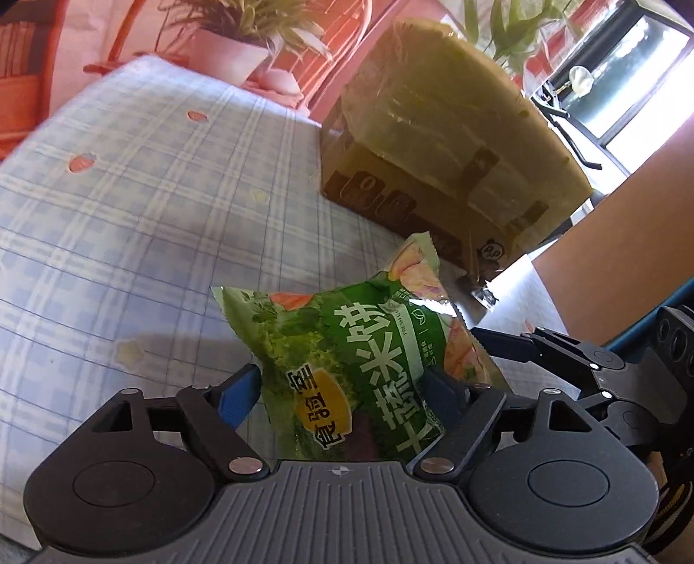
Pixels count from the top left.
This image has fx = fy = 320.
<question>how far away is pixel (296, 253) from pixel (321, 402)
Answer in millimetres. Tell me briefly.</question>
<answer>Between pixel (321, 402) and pixel (296, 253), the distance is 166 millimetres.</answer>
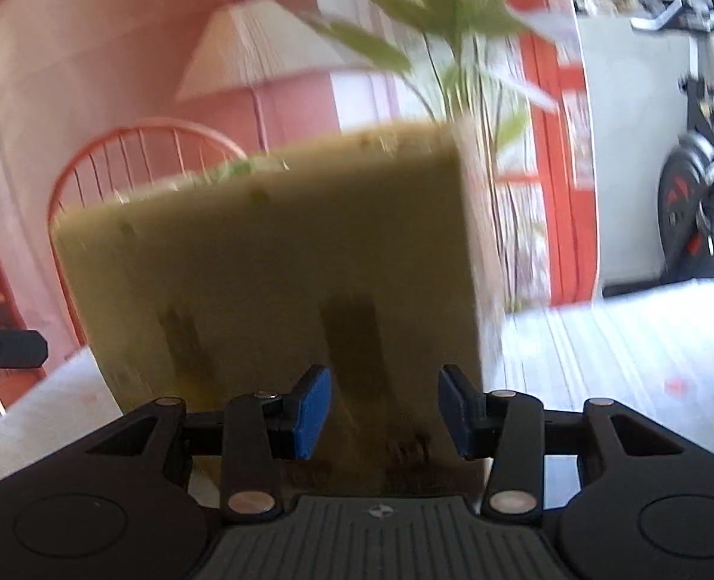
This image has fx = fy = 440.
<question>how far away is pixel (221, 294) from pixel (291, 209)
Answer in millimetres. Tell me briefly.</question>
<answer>Between pixel (291, 209) and pixel (221, 294), the distance is 67 millimetres.</answer>
